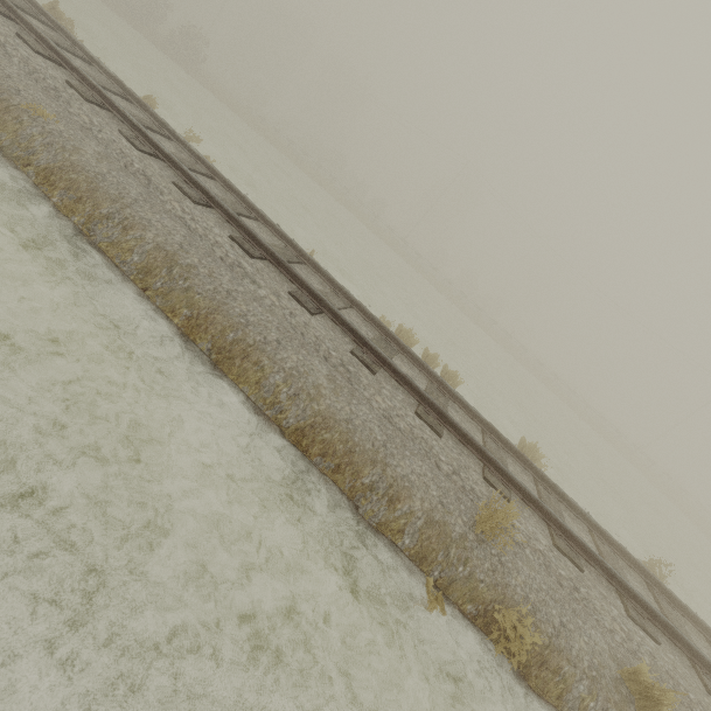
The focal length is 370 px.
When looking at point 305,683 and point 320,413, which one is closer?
point 305,683

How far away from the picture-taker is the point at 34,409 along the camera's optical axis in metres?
3.41

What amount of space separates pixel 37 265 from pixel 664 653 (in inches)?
395

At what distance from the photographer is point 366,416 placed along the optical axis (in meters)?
5.09

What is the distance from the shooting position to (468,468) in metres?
5.66

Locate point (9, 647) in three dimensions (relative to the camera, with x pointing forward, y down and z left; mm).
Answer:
(2246, 1804, 2136)

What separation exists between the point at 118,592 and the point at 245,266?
14.8 feet

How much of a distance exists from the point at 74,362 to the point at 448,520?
4.72 metres

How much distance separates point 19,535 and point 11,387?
4.82ft

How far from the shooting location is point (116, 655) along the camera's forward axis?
253 centimetres

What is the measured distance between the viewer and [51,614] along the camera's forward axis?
8.12 ft

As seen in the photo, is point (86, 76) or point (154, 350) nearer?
point (154, 350)

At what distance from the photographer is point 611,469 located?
23975 millimetres

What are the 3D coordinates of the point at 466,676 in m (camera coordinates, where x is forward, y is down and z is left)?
(4.07, 3.54, -1.22)

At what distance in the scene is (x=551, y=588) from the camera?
4883 mm

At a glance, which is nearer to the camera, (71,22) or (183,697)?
(183,697)

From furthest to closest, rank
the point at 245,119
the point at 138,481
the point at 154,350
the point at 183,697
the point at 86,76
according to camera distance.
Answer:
1. the point at 245,119
2. the point at 86,76
3. the point at 154,350
4. the point at 138,481
5. the point at 183,697

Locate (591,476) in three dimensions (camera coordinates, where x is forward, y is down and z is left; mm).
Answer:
(18506, 6000, -11629)

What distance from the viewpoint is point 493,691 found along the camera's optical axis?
4.08 metres

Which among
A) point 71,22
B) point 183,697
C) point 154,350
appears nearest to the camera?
point 183,697

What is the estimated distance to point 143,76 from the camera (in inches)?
741
